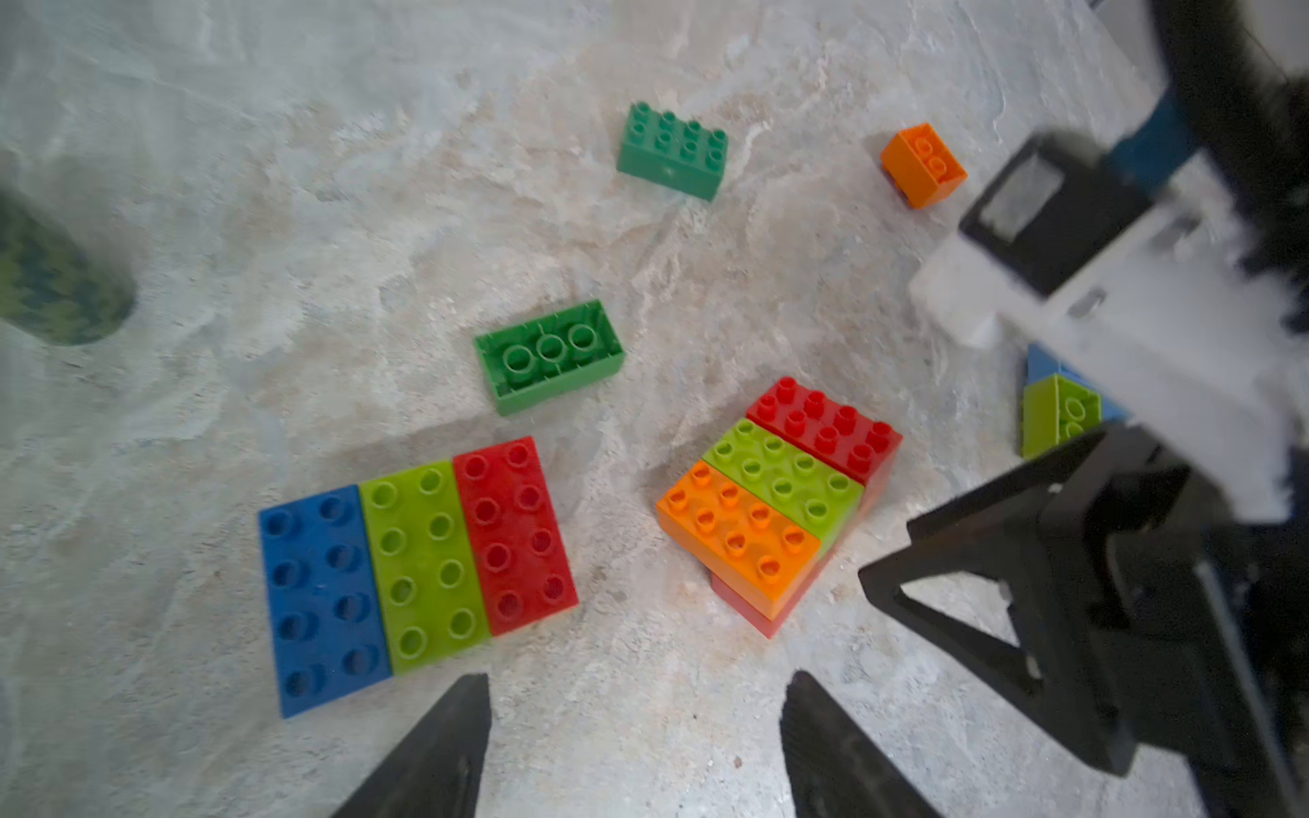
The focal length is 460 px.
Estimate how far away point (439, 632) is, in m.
0.150
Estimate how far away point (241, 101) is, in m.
0.242
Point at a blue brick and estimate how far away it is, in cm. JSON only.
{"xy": [329, 640], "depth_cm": 14.3}
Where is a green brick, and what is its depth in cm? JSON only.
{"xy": [675, 155], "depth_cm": 26.6}
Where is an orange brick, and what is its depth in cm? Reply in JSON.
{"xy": [752, 547], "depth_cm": 17.9}
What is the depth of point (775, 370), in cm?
25.4
